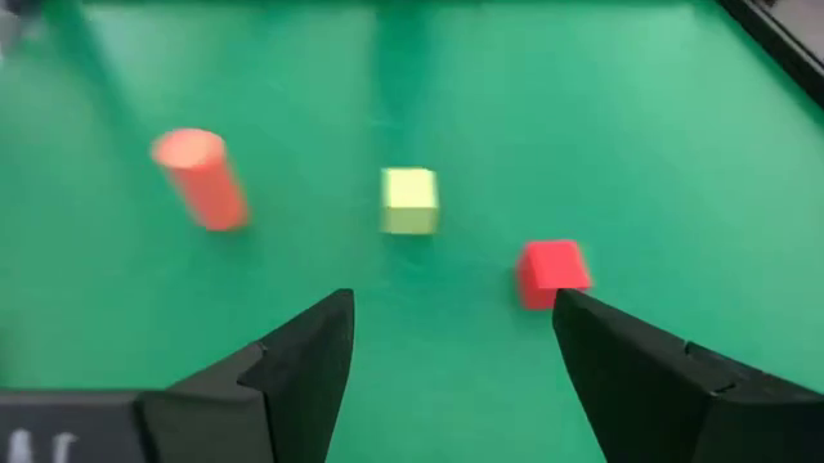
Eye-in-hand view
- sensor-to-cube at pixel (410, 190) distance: 10 inches
